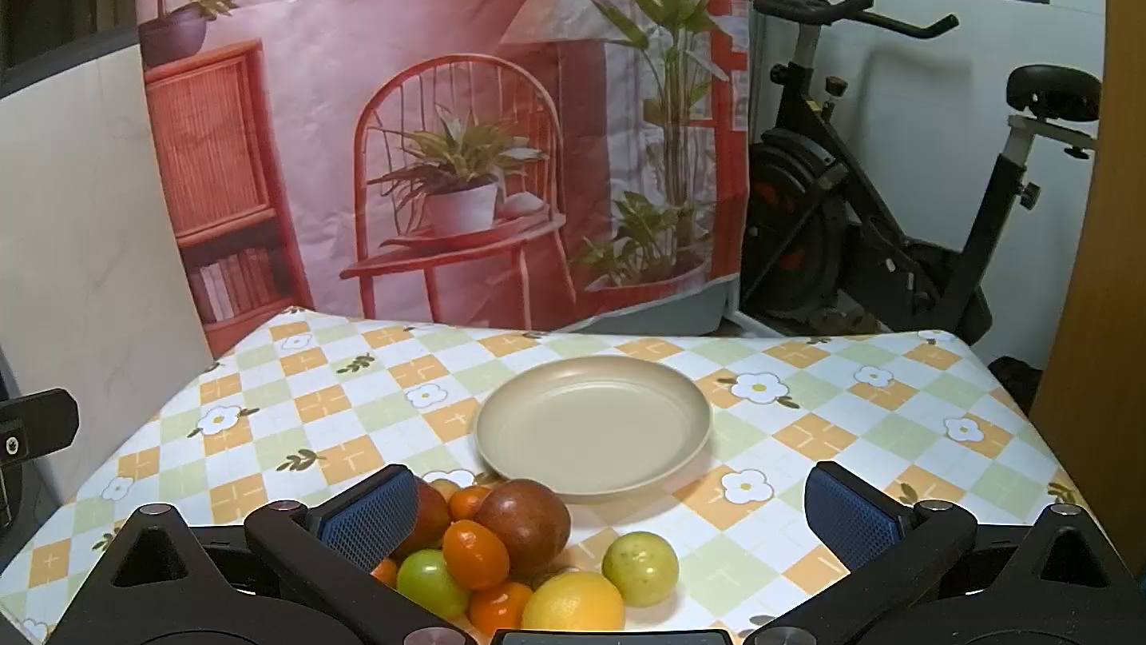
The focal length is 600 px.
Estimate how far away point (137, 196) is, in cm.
93.7
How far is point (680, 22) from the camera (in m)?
1.173
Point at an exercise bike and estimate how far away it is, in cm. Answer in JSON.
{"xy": [822, 232], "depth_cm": 138.5}
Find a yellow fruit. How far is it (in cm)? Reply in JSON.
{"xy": [569, 600], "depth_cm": 29.7}
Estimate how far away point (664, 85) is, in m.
1.215
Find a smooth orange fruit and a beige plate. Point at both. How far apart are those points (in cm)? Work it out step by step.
Smooth orange fruit: pixel (477, 557), depth ≈ 31.5 cm
Beige plate: pixel (588, 427), depth ≈ 51.4 cm
Difference across the image ≈ 7.1 cm
Depth difference = 51.4 - 31.5 = 19.9 cm
Straight-line distance = √(difference across the image² + depth difference²) = √(7.1² + 19.9²) = 21.1 cm
